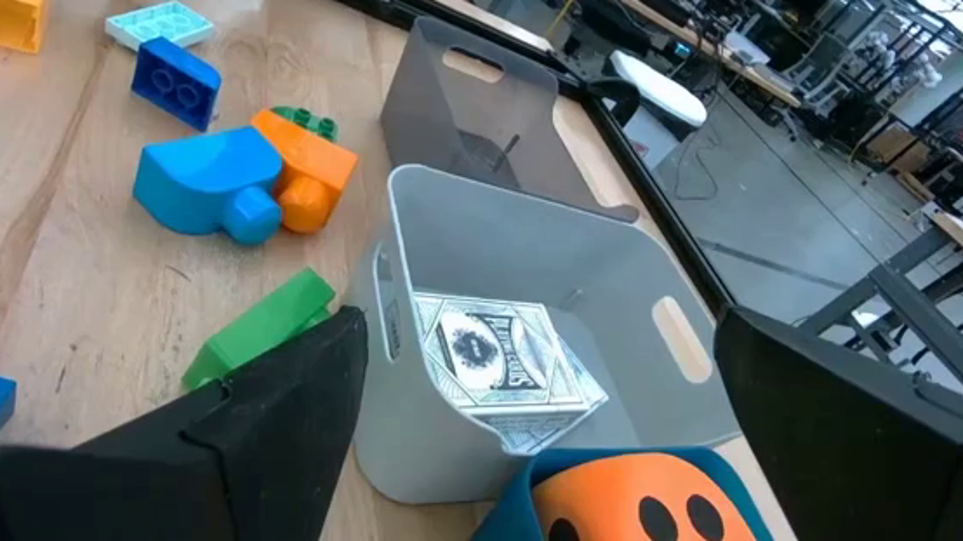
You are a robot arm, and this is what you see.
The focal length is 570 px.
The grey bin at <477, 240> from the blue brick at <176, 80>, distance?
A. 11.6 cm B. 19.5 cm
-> B. 19.5 cm
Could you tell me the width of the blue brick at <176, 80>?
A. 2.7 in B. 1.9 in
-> B. 1.9 in
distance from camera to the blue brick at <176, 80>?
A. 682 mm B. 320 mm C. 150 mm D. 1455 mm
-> B. 320 mm
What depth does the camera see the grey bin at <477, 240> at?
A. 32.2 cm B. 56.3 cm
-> A. 32.2 cm
